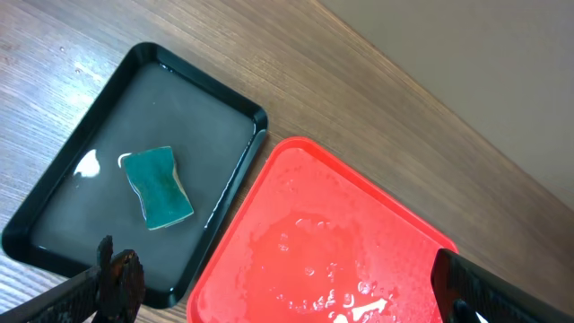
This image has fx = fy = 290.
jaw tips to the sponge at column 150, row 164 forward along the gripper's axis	9.0 in
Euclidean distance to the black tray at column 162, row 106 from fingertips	13.4 in
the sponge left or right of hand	left
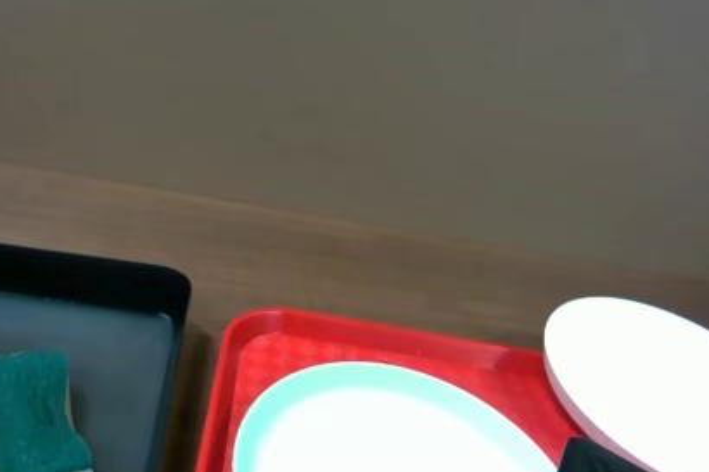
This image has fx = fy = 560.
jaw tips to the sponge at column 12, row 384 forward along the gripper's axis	6.3 in
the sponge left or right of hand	left
